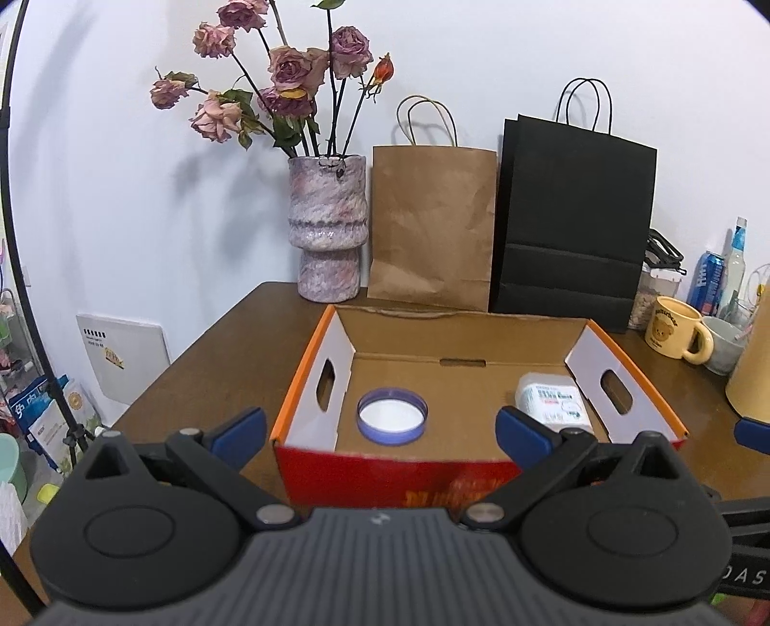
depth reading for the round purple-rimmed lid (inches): 13.6
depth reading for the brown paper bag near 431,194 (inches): 22.2
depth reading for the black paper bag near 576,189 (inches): 18.7
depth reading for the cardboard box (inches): 18.0
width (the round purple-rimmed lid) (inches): 2.7
